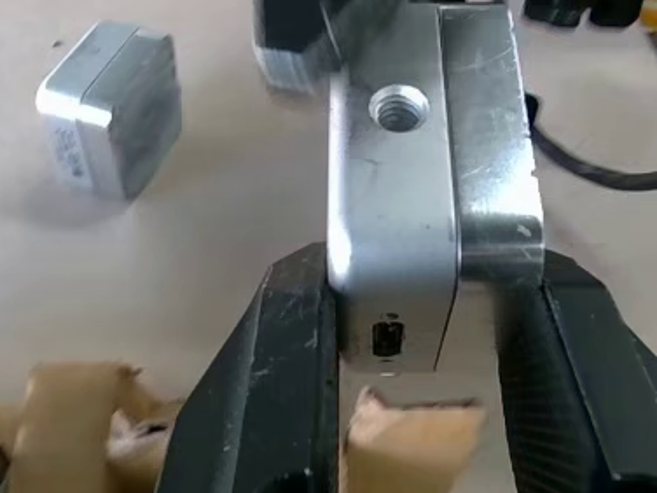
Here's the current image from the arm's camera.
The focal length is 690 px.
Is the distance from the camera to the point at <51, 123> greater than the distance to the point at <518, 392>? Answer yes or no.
Yes

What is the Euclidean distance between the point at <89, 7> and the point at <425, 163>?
Around 22.0 centimetres

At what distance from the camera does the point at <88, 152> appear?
Around 19.8 centimetres

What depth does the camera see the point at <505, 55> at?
Around 9.3 centimetres

